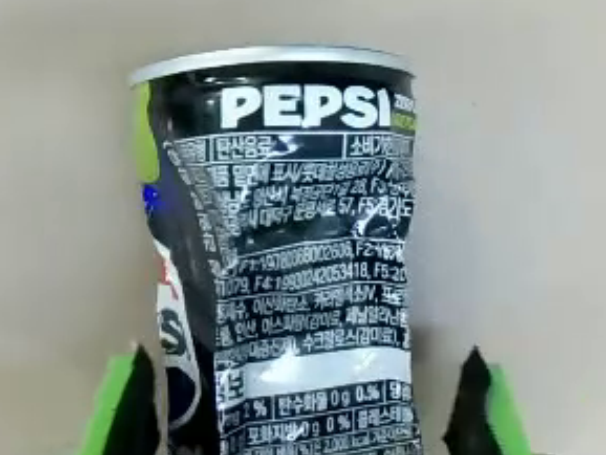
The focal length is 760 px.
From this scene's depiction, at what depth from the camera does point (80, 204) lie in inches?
6.24

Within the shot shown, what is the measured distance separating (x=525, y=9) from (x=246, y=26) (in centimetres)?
6.5

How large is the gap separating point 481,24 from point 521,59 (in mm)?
13

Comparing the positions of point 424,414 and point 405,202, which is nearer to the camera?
point 405,202

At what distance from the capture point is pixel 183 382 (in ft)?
0.45

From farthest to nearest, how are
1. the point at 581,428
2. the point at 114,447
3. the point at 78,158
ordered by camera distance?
the point at 581,428 → the point at 78,158 → the point at 114,447

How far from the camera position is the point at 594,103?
172 mm

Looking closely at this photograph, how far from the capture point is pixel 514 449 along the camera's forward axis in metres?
0.12

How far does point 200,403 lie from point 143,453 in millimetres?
15

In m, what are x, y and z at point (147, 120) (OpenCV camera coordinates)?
(-0.026, -0.018, 0.123)

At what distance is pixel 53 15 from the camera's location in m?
0.15

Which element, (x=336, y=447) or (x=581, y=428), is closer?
(x=336, y=447)

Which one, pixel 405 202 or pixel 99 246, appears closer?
pixel 405 202

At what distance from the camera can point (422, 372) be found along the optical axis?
173 mm

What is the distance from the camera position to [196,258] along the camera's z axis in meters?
0.12

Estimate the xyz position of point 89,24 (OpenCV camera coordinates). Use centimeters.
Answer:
(-4.6, -4.4, 15.5)

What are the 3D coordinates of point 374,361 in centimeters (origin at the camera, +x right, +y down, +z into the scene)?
(1.2, 2.3, 12.7)

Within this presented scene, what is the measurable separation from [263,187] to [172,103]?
19 mm

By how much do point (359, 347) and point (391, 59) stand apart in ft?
0.15

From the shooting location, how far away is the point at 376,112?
0.386 feet

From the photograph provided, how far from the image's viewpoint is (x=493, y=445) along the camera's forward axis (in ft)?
0.41

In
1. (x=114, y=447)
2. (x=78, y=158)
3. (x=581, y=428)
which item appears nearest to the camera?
(x=114, y=447)
